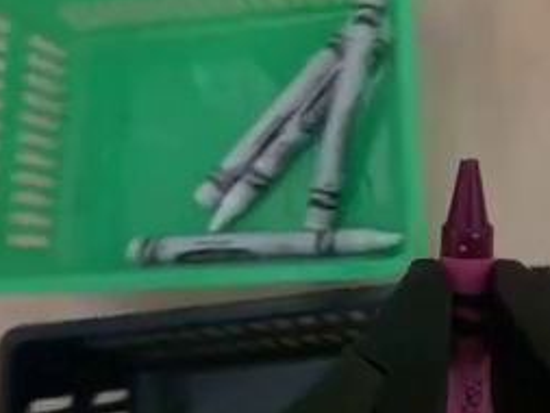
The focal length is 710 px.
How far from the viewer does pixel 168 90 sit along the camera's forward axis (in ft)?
0.879

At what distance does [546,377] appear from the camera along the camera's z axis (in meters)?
0.071

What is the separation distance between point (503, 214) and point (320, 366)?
0.076 meters

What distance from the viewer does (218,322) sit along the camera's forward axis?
194 mm

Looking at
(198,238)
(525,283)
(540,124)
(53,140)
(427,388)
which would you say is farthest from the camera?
(53,140)

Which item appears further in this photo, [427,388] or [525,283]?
[525,283]

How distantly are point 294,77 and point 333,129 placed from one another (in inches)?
1.32

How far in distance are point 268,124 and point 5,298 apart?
11.5 cm

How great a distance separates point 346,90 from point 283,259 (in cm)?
5.9

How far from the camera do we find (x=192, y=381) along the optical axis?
0.802 ft

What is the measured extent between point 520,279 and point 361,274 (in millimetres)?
83

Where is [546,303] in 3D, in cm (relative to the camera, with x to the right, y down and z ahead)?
(3.4, 1.2, 8.5)

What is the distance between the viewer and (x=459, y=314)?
95mm

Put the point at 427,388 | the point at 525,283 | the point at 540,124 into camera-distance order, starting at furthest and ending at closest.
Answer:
the point at 540,124
the point at 525,283
the point at 427,388

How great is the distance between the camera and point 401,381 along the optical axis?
6.8 cm

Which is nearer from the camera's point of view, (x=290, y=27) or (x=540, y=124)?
(x=540, y=124)

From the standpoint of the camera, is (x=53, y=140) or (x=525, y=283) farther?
(x=53, y=140)

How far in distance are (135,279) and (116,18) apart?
110mm

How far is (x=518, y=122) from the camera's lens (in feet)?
0.739

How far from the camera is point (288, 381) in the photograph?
0.233m

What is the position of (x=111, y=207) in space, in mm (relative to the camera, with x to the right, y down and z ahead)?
(-56, 0, 266)

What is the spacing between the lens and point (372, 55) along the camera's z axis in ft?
0.746

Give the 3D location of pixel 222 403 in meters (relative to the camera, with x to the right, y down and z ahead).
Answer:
(-0.016, 0.063, 0.240)
